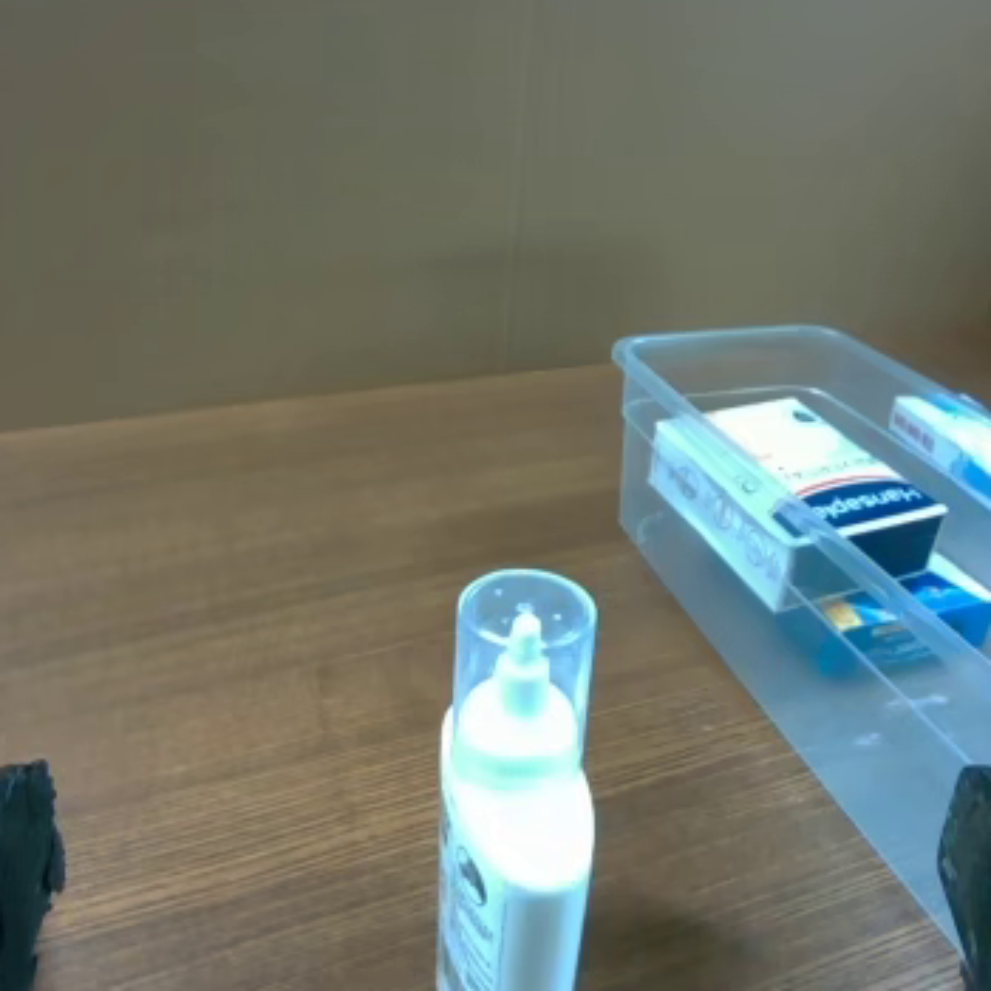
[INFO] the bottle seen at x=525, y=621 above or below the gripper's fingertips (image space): above
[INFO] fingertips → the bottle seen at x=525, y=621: 9 centimetres
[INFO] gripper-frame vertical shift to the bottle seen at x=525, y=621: 4 centimetres down
